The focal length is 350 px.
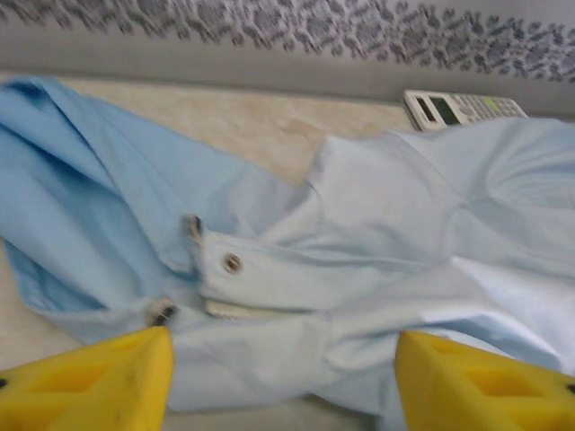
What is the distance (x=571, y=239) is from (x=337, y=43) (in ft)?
1.026

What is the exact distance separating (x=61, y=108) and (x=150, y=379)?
0.254m

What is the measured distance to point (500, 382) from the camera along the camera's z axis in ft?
0.237

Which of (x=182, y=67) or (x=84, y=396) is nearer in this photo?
(x=84, y=396)

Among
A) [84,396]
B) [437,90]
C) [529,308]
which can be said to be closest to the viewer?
[84,396]

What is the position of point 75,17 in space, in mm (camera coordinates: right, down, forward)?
(-213, -207, 360)

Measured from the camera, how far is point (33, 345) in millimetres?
218

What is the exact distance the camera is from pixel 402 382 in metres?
0.090

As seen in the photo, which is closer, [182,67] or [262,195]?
[262,195]

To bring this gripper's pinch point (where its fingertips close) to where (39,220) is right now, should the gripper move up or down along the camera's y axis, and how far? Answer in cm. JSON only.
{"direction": "up", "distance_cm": 3.3}

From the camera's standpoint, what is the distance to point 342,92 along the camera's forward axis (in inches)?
18.43

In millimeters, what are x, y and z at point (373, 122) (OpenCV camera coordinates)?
(109, -114, 418)

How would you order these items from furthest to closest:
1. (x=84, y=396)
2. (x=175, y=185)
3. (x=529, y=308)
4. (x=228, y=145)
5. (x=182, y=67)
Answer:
(x=182, y=67)
(x=228, y=145)
(x=175, y=185)
(x=529, y=308)
(x=84, y=396)

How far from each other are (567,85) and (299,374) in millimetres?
589

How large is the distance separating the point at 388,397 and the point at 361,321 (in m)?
0.072

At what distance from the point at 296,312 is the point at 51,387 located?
0.482 feet

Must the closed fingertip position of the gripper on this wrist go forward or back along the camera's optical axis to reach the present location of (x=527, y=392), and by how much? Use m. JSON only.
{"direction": "back", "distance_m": 0.029}

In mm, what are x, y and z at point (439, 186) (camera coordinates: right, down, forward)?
(134, -27, 298)

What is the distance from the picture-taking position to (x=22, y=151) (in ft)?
0.803

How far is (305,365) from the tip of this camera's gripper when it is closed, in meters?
0.083

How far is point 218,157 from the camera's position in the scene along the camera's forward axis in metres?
0.310

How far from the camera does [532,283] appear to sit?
220mm

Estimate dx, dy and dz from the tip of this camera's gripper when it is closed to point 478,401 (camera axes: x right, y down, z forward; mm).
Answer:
(33, -3, -34)

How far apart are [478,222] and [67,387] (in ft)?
0.982

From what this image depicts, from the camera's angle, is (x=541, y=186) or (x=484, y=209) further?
(x=541, y=186)

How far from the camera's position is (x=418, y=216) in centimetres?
26.9

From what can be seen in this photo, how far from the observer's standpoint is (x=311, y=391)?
17.3 cm
